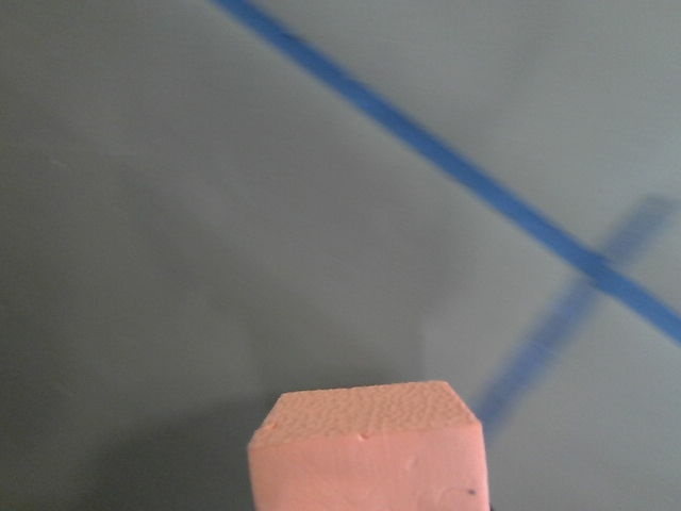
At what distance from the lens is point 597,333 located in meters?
0.200

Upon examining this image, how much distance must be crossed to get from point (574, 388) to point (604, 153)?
3.77 inches

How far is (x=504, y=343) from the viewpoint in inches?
7.91

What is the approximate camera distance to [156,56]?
8.19 inches

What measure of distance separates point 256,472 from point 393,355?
0.313ft

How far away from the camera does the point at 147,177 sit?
0.679 ft

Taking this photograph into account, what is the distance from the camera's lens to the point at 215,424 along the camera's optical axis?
0.203 m

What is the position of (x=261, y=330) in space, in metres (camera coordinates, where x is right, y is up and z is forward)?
(-0.033, -0.030, 0.203)

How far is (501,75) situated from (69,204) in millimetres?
187

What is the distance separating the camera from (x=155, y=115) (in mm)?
207

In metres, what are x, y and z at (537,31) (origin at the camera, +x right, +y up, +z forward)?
(0.081, 0.093, 0.202)

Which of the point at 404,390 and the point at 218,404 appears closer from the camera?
the point at 404,390

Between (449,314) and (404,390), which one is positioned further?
(449,314)

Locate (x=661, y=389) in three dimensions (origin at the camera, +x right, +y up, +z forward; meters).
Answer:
(0.129, -0.053, 0.199)

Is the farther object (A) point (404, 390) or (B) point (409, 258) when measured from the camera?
(B) point (409, 258)

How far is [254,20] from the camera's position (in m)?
0.207

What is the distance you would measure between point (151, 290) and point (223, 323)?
1.31 inches

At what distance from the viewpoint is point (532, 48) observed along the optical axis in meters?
0.202

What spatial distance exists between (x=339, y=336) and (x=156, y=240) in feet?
0.282

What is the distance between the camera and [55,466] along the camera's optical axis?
8.10 inches

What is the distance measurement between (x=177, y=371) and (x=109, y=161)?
3.63 inches
